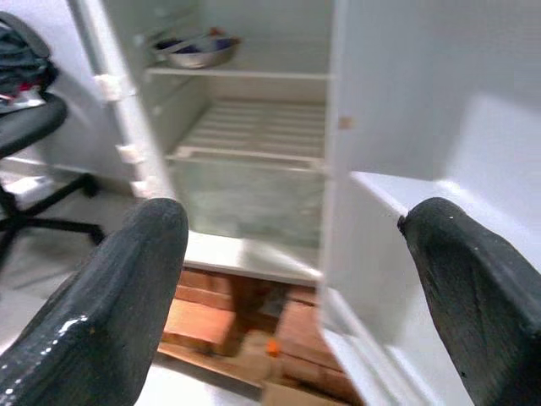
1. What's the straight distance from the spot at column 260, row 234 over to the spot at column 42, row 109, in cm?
69.3
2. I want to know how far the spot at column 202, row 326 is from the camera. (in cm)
84.6
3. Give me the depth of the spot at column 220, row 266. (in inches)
30.4
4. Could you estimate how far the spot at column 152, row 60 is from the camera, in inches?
24.1
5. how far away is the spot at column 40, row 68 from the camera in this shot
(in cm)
93.7
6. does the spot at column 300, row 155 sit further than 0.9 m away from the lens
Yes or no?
no
